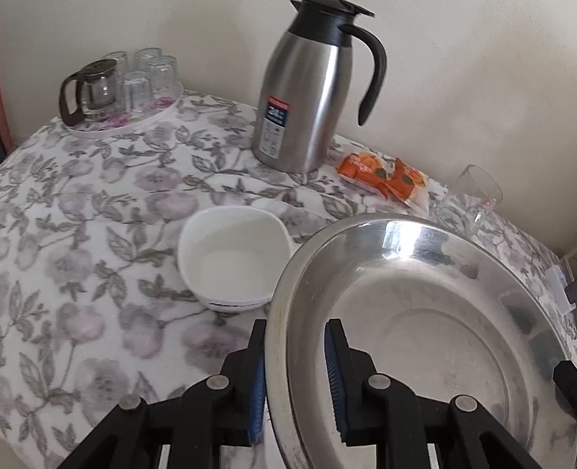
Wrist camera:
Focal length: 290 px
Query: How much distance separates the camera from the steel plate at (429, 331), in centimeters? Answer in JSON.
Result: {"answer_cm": 16.0}
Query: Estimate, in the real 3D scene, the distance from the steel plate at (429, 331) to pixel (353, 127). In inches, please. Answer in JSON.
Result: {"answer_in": 19.7}
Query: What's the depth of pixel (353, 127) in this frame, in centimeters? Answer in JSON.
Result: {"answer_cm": 56.9}
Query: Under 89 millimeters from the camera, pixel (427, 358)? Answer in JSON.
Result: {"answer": false}
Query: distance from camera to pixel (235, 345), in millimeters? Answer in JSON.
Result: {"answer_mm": 274}
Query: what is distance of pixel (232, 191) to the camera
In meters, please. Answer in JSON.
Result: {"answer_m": 0.389}
